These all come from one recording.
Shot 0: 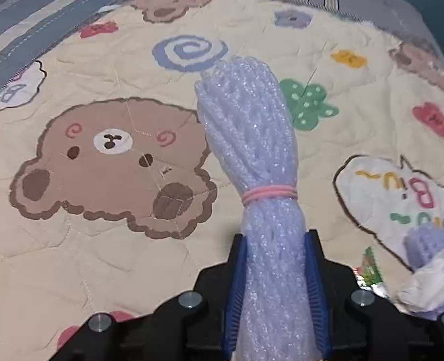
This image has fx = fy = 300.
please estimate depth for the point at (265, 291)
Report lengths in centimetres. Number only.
10.4
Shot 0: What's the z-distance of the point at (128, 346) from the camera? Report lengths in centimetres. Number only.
7.0
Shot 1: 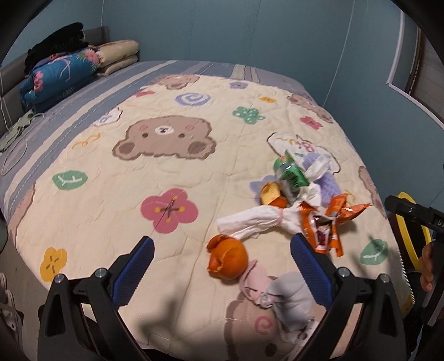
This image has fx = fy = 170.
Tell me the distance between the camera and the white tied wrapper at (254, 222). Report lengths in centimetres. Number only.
22.2
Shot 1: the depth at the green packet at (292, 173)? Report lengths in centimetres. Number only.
25.2
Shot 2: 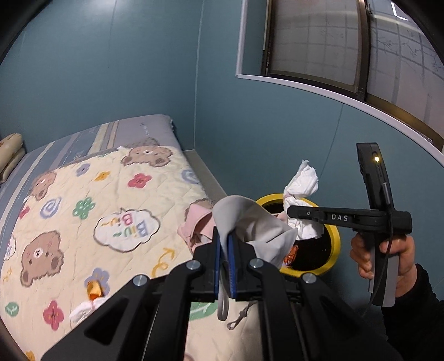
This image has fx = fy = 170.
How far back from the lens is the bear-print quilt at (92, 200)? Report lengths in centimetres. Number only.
45.3
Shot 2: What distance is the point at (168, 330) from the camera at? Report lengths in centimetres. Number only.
4.2
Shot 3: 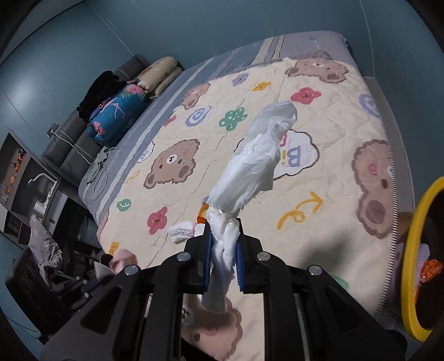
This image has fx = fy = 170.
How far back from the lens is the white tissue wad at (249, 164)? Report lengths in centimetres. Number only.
7.7
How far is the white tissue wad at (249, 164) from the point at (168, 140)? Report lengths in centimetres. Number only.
63.8
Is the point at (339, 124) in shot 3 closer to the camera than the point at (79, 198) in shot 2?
yes
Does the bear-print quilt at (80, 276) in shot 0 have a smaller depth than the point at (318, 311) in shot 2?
no
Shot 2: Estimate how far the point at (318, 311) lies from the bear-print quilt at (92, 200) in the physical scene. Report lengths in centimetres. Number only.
62.7
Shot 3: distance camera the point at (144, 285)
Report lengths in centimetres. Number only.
6.2
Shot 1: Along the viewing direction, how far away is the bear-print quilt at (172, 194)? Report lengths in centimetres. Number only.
26.3
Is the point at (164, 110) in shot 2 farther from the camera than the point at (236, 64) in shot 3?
yes
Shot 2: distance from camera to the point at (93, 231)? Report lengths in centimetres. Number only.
36.7
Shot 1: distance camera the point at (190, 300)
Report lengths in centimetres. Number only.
15.8
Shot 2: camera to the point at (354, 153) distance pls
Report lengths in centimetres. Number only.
38.7
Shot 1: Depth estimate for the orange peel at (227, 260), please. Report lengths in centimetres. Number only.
16.5
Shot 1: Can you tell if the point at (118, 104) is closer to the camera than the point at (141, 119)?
no
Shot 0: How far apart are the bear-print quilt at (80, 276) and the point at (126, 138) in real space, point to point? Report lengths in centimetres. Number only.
16.2
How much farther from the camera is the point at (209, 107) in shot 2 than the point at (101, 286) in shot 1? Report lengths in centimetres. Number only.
124.3
